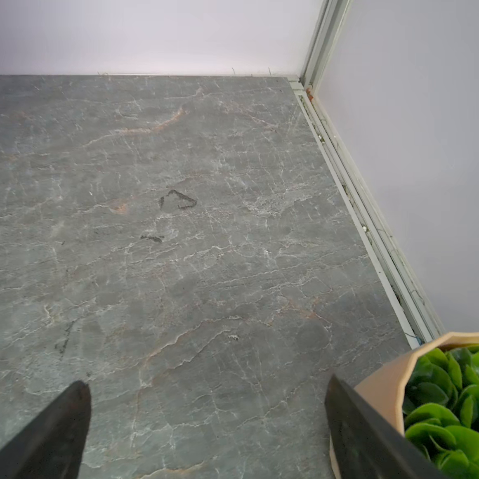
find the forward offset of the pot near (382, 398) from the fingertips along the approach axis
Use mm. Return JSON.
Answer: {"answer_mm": 45}
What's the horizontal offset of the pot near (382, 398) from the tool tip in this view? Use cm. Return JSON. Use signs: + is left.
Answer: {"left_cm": -10.5}
